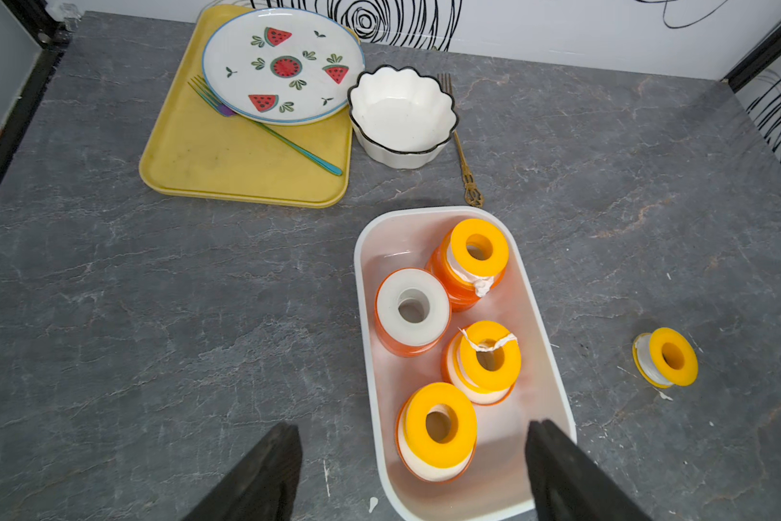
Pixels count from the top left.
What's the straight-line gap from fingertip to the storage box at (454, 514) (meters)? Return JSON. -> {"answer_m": 0.198}
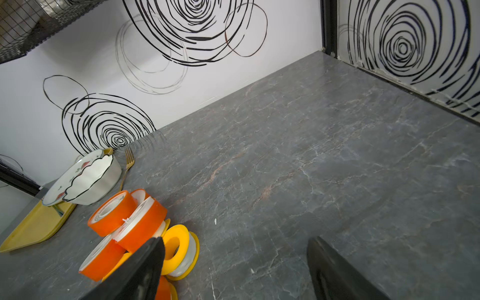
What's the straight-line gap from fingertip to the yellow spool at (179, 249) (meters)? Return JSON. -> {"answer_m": 0.155}
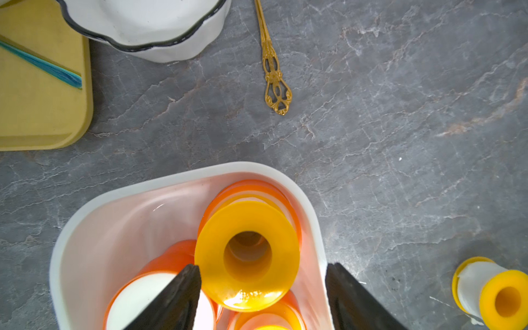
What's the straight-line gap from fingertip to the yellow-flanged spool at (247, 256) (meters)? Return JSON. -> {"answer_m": 0.022}
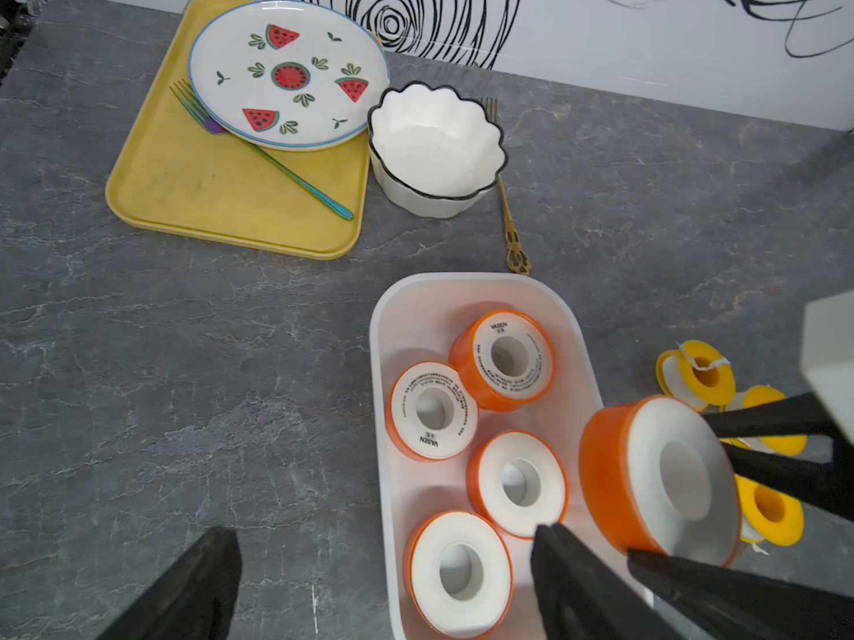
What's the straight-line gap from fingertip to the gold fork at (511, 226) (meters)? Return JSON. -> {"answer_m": 0.366}
